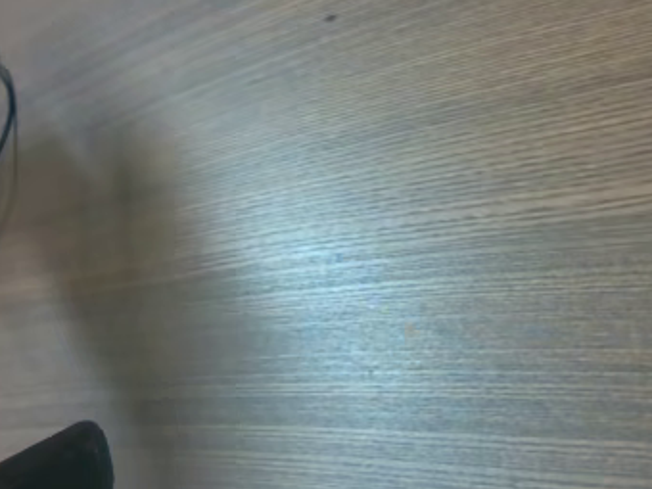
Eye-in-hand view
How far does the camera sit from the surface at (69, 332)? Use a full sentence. From the viewpoint of this photo, the surface at (69, 332) is 41.2 centimetres away.
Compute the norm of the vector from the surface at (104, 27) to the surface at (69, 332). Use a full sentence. Between the surface at (104, 27) and the surface at (69, 332), the distance is 20.1 centimetres.
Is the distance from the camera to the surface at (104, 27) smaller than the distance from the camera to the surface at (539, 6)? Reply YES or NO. NO
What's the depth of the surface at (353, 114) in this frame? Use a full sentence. In camera coordinates, the surface at (353, 114) has a depth of 30.2 centimetres.
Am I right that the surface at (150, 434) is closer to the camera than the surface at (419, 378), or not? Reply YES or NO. NO
